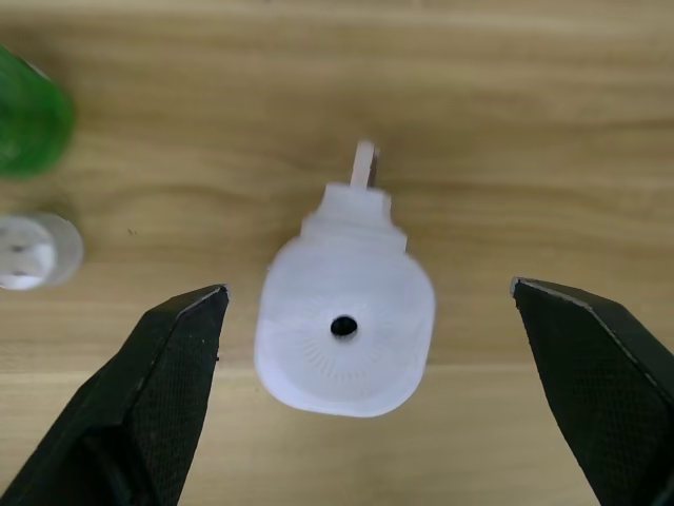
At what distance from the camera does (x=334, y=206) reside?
13.6 centimetres

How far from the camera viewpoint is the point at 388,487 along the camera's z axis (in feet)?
0.572

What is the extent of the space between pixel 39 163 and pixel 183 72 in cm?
6.1

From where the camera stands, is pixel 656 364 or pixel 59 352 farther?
pixel 59 352

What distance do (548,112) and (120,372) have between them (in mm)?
178

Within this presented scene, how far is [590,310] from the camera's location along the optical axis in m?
0.074

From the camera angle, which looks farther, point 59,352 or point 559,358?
point 59,352

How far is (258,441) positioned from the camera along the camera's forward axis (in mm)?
164

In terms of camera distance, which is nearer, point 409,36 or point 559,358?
point 559,358

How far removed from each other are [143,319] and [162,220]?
0.310 ft

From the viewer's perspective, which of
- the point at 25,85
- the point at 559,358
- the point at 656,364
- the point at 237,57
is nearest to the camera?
the point at 656,364

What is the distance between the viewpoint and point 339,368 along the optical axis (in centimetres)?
12.7

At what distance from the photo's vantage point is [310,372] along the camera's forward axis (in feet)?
0.411

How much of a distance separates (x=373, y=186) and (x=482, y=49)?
72 millimetres

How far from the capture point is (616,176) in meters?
0.175

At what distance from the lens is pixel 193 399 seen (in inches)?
3.03

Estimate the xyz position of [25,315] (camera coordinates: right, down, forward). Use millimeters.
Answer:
(-121, 25, 157)

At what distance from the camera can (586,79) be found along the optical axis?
169mm

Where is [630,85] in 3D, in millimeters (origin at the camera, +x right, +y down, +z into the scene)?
(124, -70, 172)

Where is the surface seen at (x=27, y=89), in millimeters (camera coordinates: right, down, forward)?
(-97, -51, 127)

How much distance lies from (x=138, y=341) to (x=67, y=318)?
0.116 metres

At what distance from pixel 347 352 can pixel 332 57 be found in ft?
0.365

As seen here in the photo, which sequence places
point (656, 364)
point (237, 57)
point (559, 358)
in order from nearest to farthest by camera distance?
point (656, 364) → point (559, 358) → point (237, 57)
